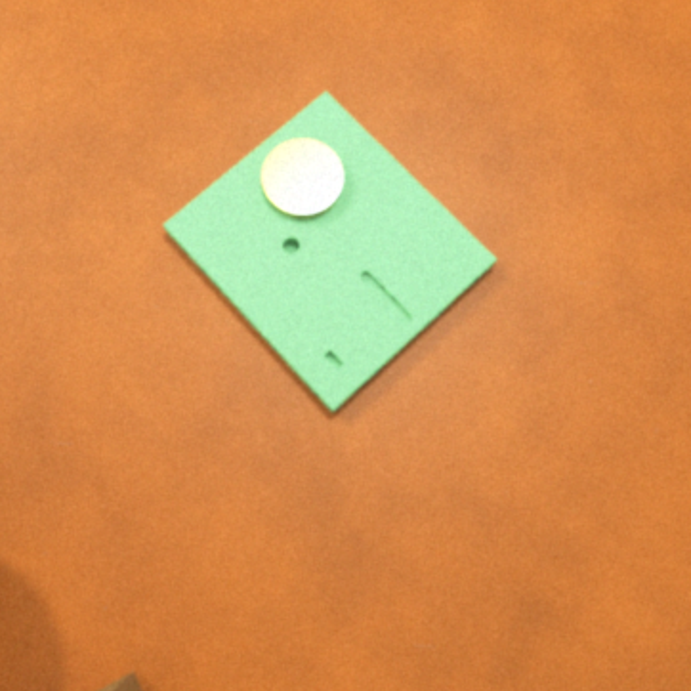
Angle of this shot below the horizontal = 78°
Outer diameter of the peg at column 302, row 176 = 0.04 metres
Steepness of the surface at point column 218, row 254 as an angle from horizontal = 0°
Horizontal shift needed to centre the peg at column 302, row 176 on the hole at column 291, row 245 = 0.03 metres
